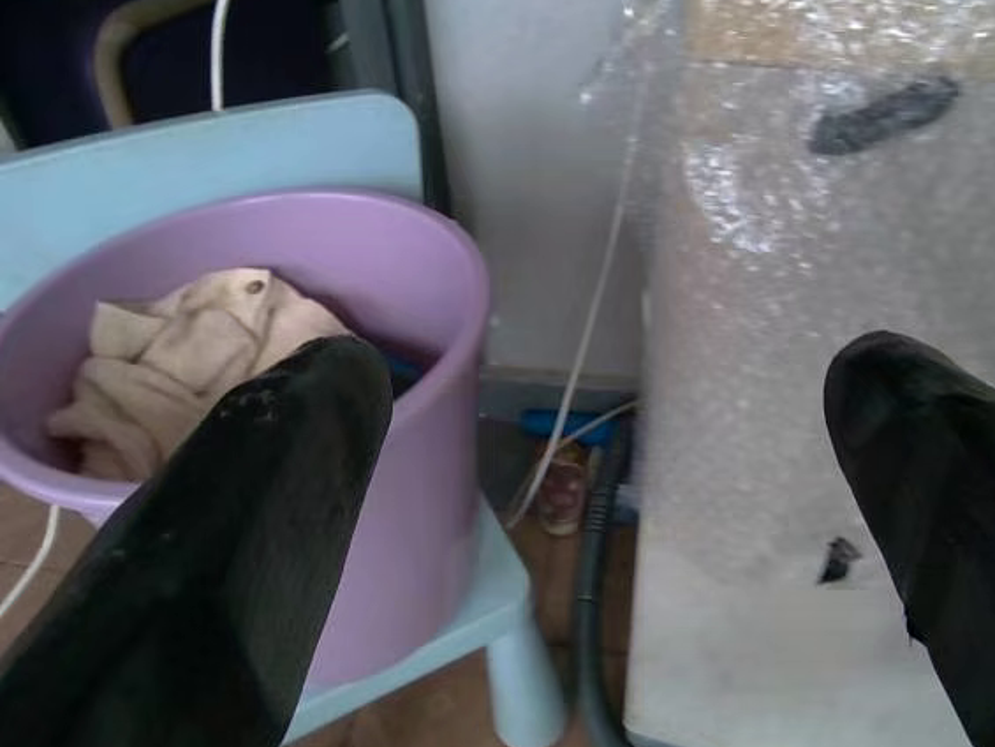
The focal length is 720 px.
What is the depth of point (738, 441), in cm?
39.2
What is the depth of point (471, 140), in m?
0.967
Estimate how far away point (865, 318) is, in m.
0.333
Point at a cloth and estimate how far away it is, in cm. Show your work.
Pixel: (166, 358)
Endpoints: (57, 438), (276, 279)
Size in the image = √((276 − 57)² + (438 − 279)²) = 271 px
Real size ≈ 20.1 cm
Depth = focal length × real size / size in the image = 720 × 20.1 / 271 = 53.4 cm
